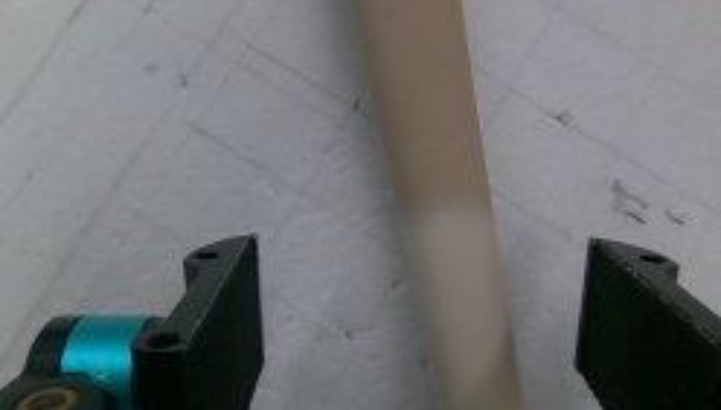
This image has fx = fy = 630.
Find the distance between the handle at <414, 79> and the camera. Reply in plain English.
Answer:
About 10.9 centimeters from the camera.
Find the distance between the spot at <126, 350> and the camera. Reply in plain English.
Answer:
About 7.4 centimeters from the camera.
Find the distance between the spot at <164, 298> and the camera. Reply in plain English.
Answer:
About 11.5 centimeters from the camera.
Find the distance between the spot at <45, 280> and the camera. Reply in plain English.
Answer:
About 11.5 centimeters from the camera.
